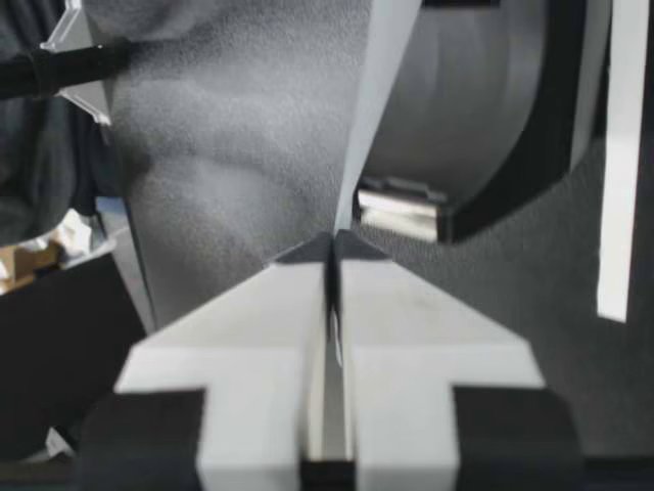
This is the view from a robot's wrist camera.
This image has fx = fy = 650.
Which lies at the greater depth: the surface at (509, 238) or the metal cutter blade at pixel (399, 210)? The surface at (509, 238).
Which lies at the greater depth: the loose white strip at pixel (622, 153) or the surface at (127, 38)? The surface at (127, 38).
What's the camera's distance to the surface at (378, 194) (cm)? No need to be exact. 17 cm.
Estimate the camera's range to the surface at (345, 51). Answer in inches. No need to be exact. 10 in.
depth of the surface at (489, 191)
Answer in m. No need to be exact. 0.16 m.
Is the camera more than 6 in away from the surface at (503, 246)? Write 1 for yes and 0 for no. 1
